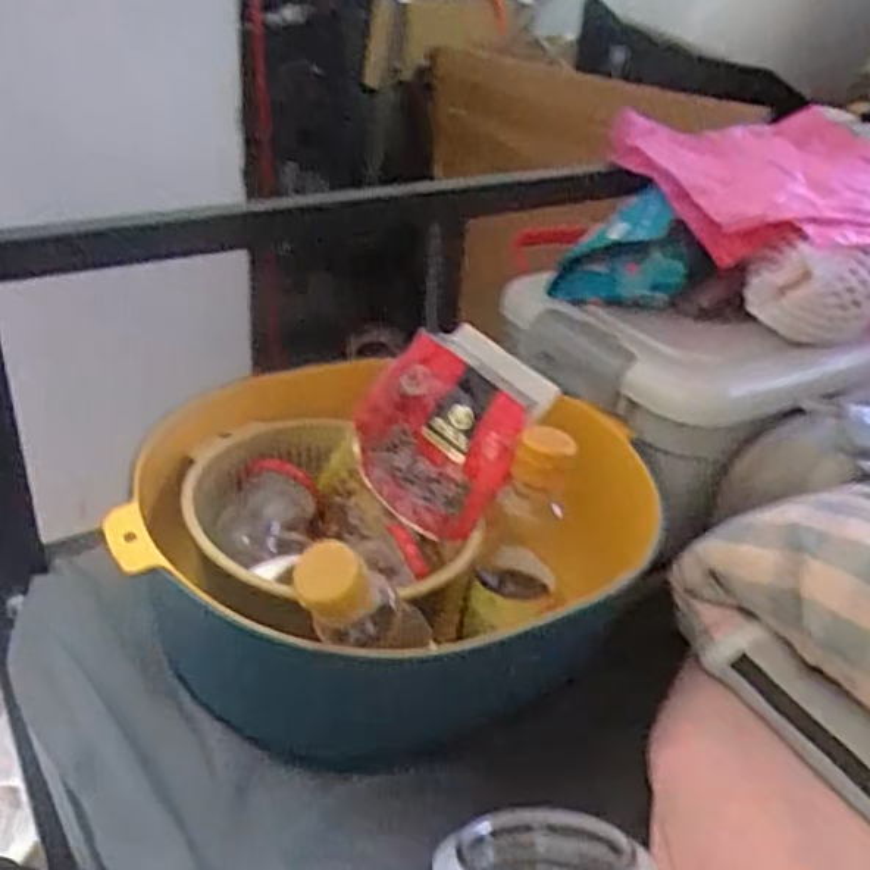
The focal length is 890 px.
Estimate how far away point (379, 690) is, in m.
0.426
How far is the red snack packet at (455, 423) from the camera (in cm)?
52.8
